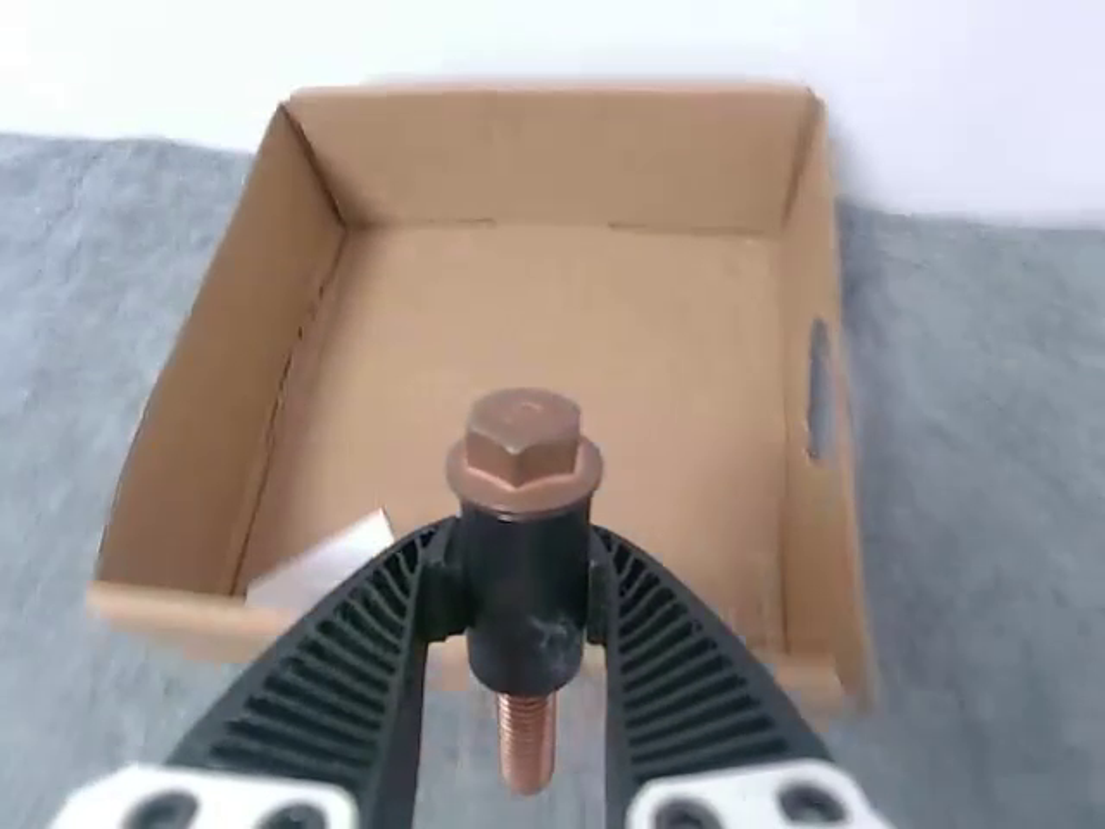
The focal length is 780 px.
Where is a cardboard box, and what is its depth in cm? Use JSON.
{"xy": [618, 249], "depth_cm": 32.5}
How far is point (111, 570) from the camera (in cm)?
20.6
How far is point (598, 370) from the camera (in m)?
0.299
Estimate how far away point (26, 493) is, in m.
0.294
